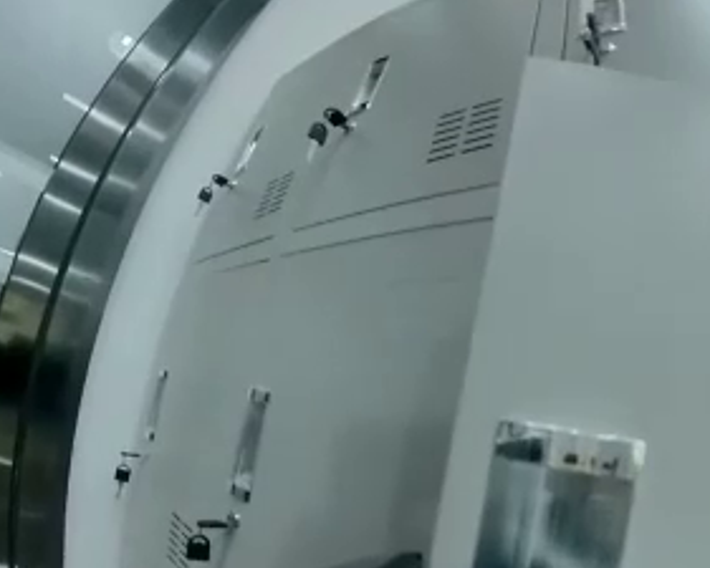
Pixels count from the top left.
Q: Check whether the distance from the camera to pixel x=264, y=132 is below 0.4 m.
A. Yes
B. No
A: B
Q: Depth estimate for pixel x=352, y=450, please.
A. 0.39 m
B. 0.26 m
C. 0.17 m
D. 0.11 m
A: B
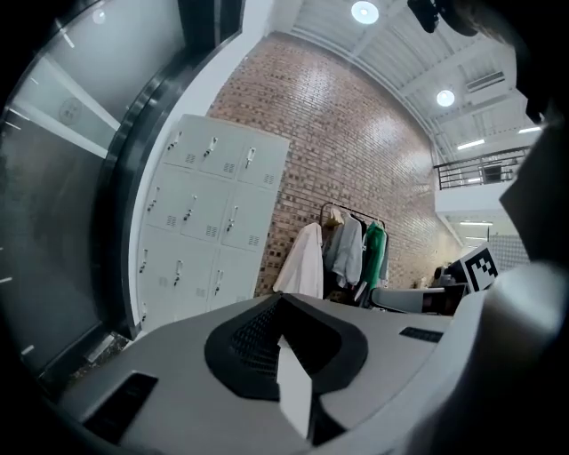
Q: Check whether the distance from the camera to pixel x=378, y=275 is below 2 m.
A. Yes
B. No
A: A
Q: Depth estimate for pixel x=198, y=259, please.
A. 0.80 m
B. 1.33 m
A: A
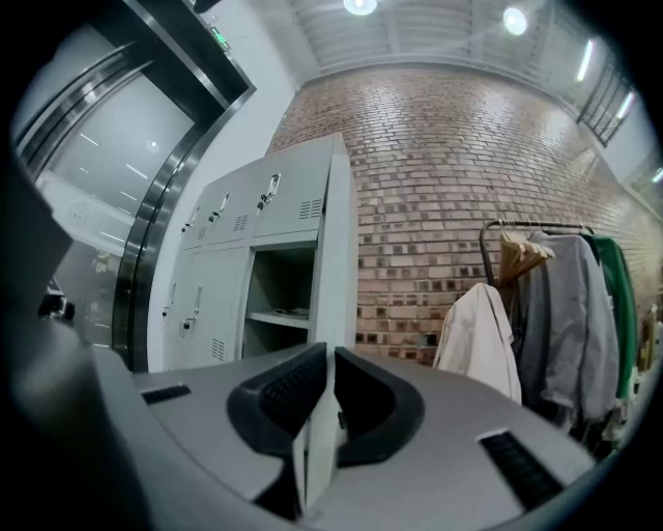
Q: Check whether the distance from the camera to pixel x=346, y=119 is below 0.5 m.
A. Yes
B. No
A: B
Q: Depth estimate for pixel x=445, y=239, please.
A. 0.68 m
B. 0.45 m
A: A
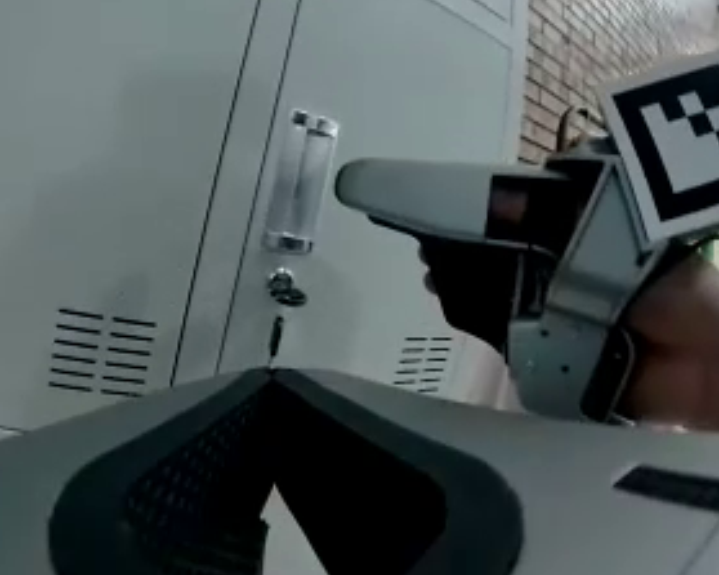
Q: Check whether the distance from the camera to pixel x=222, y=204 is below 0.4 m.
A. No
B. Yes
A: B
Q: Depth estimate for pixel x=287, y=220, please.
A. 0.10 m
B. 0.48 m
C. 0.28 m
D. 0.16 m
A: C
